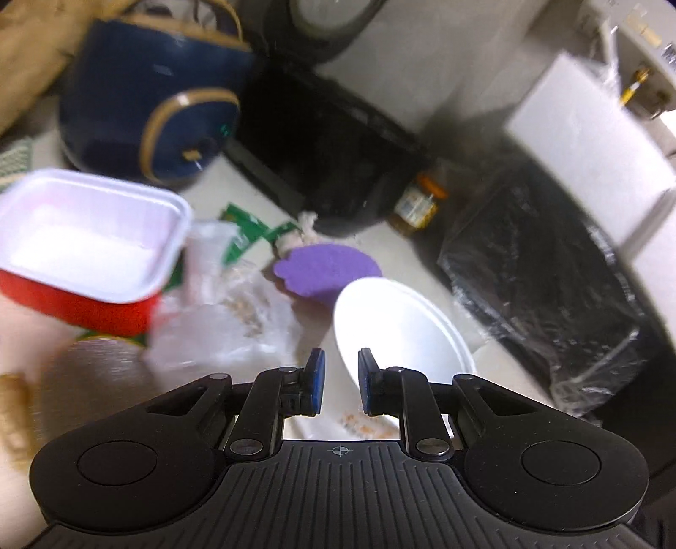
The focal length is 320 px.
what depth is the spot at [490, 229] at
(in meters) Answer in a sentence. Measured from the camera, the spot at [490, 229] is 0.471 m away.
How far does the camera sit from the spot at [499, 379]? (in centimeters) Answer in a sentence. Looking through the camera, the spot at [499, 379] is about 40.0 cm away.
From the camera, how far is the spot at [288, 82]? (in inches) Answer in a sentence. In camera coordinates, the spot at [288, 82] has a depth of 13.8 in.
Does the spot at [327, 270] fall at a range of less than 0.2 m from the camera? nope
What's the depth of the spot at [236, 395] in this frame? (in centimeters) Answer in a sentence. Measured from the camera, the spot at [236, 395] is 8.4 cm away.
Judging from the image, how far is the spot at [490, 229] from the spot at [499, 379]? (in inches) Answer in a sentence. In the real scene, the spot at [490, 229] and the spot at [499, 379] are separated by 9.2 in, point to point.
